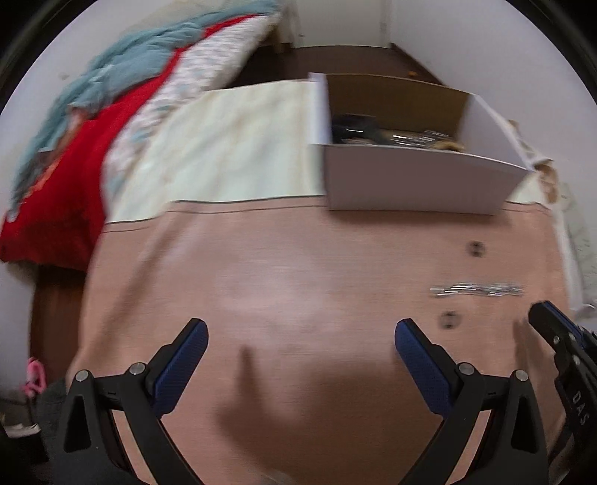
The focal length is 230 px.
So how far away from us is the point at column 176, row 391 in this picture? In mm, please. Roughly 68 millimeters.
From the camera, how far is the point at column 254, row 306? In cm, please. Its depth is about 16.1 centimeters.
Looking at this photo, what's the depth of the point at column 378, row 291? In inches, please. I'd say 6.1 inches.
